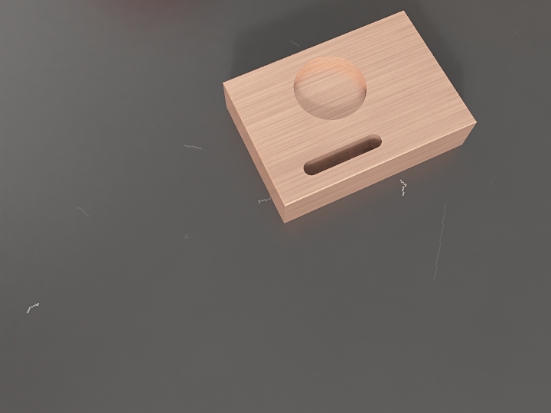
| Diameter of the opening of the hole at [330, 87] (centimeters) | 3.1 |
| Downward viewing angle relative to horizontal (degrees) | 70 |
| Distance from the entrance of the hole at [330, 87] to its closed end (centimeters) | 0.5 |
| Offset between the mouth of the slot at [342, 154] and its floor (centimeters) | 1.3 |
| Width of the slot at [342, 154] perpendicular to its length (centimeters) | 0.6 |
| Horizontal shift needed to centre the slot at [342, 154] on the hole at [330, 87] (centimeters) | 3.2 |
